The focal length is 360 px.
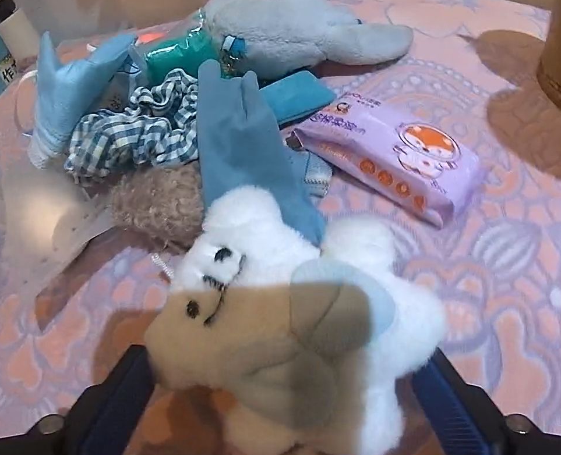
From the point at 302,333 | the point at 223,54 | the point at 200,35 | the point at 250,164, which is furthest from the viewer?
the point at 223,54

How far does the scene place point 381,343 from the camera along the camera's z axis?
0.09 meters

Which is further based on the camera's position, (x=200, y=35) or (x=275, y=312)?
(x=200, y=35)

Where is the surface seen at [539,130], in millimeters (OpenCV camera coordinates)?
(147, -58, 161)

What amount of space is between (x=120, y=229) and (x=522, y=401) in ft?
0.66

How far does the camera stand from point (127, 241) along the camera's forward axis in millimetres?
172

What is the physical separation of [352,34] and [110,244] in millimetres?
186

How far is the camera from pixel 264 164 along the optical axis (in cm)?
13.3

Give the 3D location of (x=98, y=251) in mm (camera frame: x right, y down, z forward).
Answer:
(-96, 11, 173)

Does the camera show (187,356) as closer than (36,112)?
Yes

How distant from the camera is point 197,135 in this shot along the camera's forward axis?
129mm

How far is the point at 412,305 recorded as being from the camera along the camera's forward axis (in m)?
0.10

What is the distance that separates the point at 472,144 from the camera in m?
0.16

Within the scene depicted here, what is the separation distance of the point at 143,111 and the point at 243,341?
0.352 feet

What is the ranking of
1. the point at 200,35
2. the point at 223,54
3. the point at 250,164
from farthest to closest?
the point at 223,54 > the point at 200,35 > the point at 250,164

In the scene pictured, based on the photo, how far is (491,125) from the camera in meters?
0.17

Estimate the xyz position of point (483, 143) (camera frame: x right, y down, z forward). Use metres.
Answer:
(0.106, -0.045, 0.163)

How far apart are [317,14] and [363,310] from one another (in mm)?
192

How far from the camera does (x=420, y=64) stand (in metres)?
0.21

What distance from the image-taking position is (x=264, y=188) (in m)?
0.14

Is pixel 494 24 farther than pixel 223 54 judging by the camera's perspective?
Yes

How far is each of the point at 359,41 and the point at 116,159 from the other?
0.16 metres

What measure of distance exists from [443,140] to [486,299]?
71 millimetres
